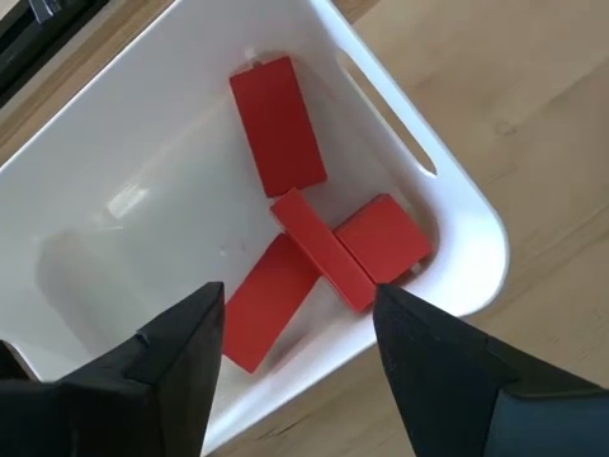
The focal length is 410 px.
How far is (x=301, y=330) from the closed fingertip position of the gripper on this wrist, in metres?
0.11

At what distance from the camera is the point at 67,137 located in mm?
151

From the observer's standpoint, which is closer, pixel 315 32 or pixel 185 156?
pixel 315 32

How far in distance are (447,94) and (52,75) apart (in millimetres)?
212

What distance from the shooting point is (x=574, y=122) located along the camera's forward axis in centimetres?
20.5

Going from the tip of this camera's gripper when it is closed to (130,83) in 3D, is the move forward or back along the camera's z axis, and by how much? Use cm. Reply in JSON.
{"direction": "forward", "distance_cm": 4.0}

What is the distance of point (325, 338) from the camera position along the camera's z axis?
0.673 ft

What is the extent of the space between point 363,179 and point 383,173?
10 millimetres

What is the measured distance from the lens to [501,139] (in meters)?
0.21

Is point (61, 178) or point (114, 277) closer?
point (61, 178)

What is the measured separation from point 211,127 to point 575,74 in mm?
177

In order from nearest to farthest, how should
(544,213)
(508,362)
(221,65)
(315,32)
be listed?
(508,362) < (315,32) < (221,65) < (544,213)

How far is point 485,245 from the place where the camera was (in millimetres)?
141

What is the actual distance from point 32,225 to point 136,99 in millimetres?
88

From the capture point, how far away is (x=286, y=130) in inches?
7.71

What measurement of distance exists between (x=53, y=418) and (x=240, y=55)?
18.3 cm

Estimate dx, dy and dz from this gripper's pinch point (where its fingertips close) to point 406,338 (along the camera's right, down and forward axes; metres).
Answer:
(0.021, 0.003, -0.022)

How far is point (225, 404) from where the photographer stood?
21.7 cm

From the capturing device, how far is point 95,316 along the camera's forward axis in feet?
0.73

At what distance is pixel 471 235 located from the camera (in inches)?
6.01

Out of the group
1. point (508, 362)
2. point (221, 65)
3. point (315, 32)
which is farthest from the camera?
point (221, 65)

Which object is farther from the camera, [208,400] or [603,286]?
[603,286]

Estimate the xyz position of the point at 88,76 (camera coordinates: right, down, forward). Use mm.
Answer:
(-120, -84, 217)

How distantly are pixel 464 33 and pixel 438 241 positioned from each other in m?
0.10

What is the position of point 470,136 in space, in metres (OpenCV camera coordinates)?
(0.080, -0.045, 0.209)

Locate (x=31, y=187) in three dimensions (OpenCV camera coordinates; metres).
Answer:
(-0.115, -0.017, 0.162)

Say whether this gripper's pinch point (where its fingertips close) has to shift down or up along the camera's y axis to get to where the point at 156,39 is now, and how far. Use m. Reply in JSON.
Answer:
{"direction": "up", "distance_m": 0.085}
